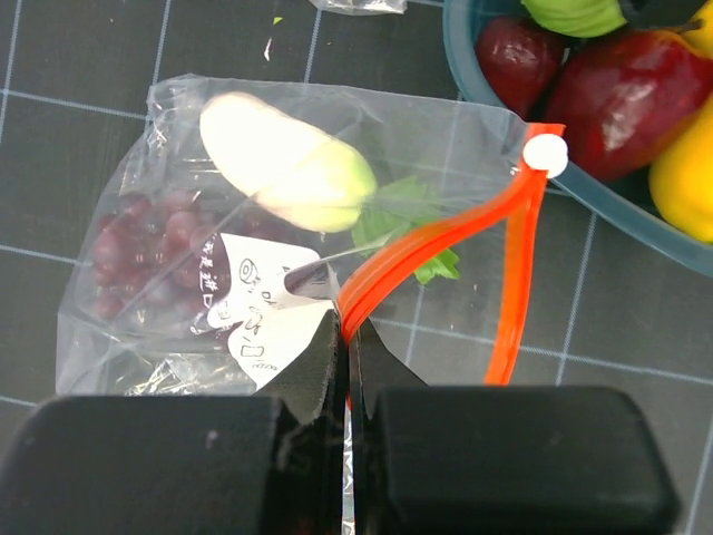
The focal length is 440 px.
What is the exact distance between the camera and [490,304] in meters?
0.30

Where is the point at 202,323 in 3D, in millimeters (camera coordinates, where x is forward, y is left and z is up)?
(293, 104, -36)

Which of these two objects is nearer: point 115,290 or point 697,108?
point 697,108

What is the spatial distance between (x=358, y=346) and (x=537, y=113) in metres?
0.24

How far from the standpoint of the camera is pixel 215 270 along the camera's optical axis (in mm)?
288

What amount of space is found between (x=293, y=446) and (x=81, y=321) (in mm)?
321

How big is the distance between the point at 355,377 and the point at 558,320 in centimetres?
24.6

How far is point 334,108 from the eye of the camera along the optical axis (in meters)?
0.29

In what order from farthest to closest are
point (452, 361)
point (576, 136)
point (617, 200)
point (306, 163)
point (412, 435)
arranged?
point (452, 361)
point (306, 163)
point (576, 136)
point (617, 200)
point (412, 435)

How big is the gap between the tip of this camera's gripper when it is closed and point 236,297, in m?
0.16

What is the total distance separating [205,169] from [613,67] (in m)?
0.25

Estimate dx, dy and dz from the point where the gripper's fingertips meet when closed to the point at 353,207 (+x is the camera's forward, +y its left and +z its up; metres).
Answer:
(0.128, -0.001, 0.057)

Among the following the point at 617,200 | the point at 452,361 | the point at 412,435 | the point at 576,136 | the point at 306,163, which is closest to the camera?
the point at 412,435

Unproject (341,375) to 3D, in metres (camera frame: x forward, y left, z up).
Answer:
(0.091, 0.003, -0.022)

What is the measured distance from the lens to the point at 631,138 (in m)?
0.23

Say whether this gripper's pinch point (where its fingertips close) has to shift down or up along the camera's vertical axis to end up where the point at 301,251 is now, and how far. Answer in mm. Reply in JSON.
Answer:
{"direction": "up", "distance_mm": 30}

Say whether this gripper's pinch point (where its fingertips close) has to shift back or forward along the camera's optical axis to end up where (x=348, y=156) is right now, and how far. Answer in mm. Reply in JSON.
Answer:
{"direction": "forward", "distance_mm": 130}

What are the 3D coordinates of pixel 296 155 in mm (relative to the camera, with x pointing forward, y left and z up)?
(280, 39, 73)

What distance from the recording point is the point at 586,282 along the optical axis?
293mm

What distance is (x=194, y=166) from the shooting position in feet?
0.96

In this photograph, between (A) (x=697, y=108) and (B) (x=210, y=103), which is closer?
(A) (x=697, y=108)

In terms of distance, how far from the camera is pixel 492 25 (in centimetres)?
27.8

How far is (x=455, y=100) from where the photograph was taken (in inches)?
11.39

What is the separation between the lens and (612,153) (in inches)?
9.25

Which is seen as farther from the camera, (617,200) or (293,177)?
(293,177)

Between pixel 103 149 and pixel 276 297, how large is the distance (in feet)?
0.53

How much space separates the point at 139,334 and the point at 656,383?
0.35 m
